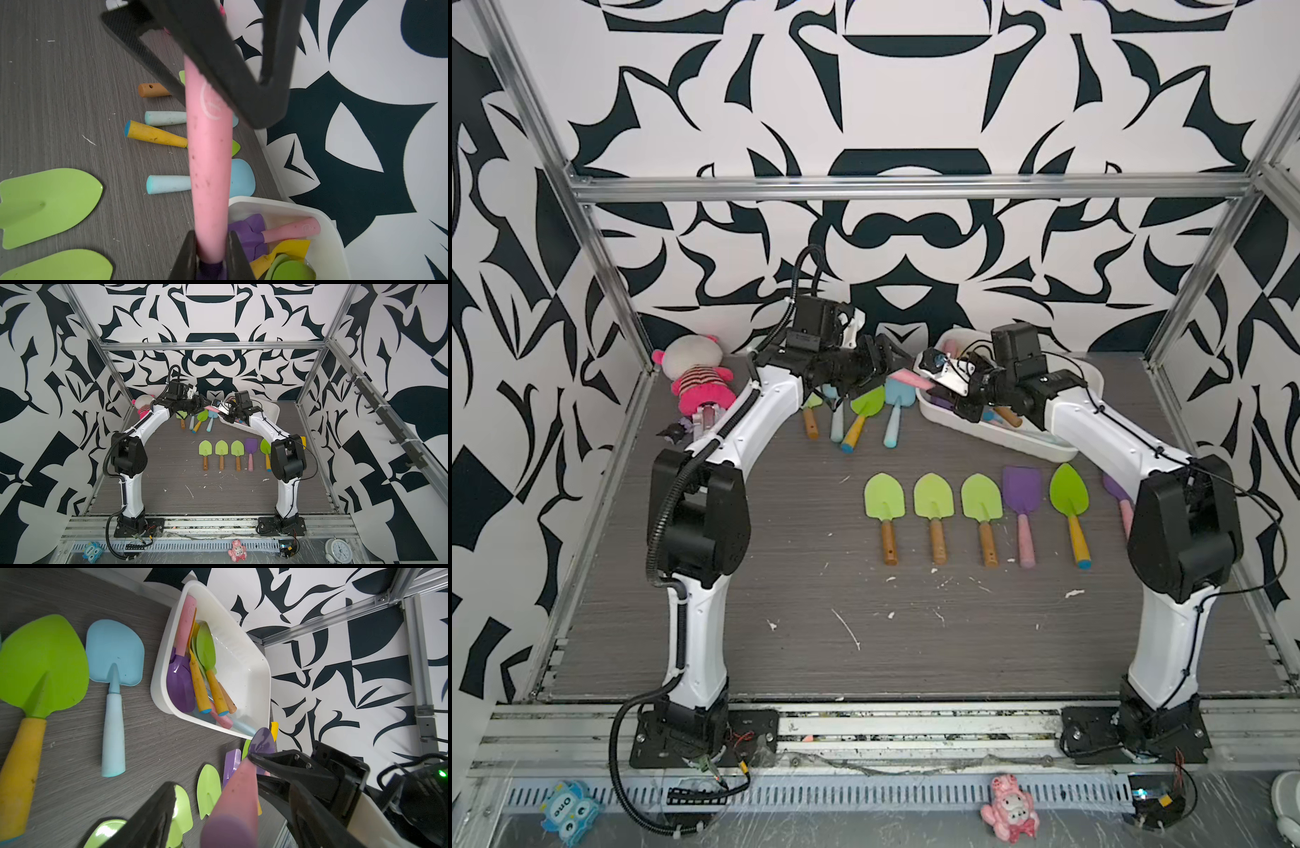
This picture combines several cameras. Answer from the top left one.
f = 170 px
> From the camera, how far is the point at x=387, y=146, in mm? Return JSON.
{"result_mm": 264}
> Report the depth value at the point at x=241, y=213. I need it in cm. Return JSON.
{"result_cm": 28.3}
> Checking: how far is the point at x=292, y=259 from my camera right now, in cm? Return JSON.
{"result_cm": 30.7}
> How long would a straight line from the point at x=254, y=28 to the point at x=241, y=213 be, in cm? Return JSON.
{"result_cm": 39.9}
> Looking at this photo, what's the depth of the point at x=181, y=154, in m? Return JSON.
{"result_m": 0.302}
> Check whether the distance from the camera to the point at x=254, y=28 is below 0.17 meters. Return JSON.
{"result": false}
